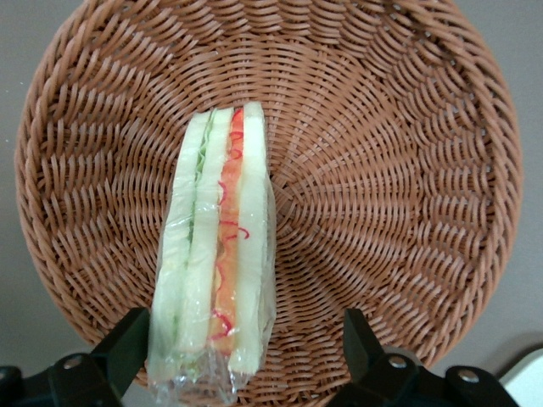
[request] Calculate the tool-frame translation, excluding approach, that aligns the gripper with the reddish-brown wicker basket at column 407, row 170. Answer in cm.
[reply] Shift 10.4 centimeters right and 6.7 centimeters up.
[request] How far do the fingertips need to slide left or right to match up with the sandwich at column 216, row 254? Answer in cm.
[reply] Estimate: 1.4 centimeters left.
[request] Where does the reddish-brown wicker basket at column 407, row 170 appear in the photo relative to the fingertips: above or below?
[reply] The reddish-brown wicker basket at column 407, row 170 appears above the fingertips in the photo.
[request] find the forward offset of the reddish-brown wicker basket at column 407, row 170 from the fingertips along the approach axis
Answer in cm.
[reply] It's 7.2 centimeters.
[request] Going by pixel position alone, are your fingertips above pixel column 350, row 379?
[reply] Yes.
